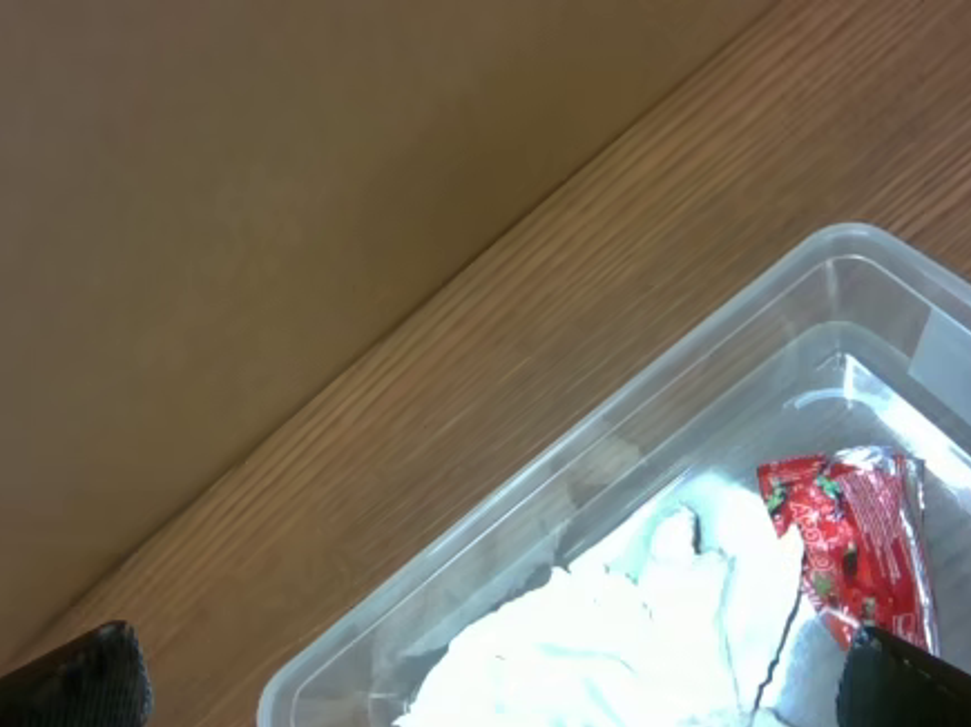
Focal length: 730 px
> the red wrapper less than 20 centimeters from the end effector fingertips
Nope.
